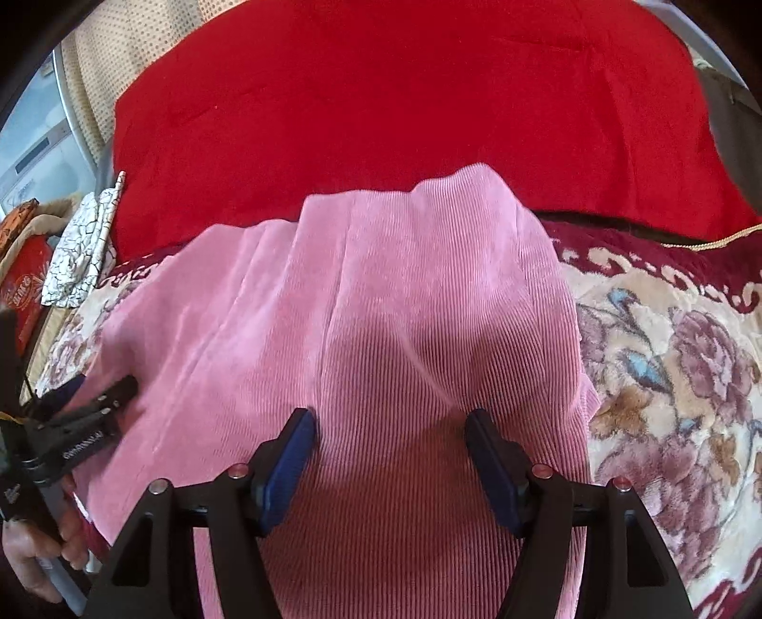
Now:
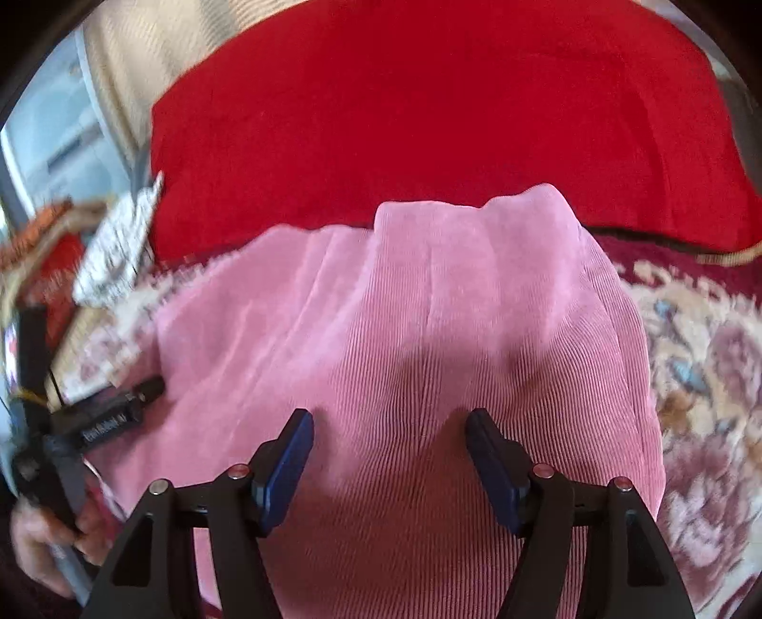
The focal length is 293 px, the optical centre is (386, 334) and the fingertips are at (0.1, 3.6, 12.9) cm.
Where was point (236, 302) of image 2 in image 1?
[177, 303]
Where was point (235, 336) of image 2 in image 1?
[175, 339]
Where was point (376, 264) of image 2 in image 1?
[294, 259]
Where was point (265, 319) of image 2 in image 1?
[198, 321]
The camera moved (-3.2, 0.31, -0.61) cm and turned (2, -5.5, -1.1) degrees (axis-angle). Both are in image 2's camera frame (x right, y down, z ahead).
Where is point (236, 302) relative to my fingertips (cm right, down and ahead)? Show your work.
In image 1: (177, 303)
Lens distortion: too large to triangulate
Depth ≈ 18.1 cm
Right of the camera ≈ -10.2 cm
Down from the camera ≈ -2.2 cm
Offset = (right, down, depth) - fingertips = (-10.2, -2.2, 18.1) - (0.1, 3.6, 12.9) = (-10.3, -5.8, 5.2) cm
Between the fingers? no
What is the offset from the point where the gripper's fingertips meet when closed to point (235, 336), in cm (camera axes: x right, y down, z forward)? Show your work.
In image 1: (175, 339)
Lens distortion: too large to triangulate
Depth ≈ 17.0 cm
Right of the camera ≈ -9.7 cm
Down from the camera ≈ 0.1 cm
Offset = (right, down, depth) - fingertips = (-9.7, 0.1, 17.0) - (0.1, 3.6, 12.9) = (-9.8, -3.5, 4.1) cm
Between the fingers? no
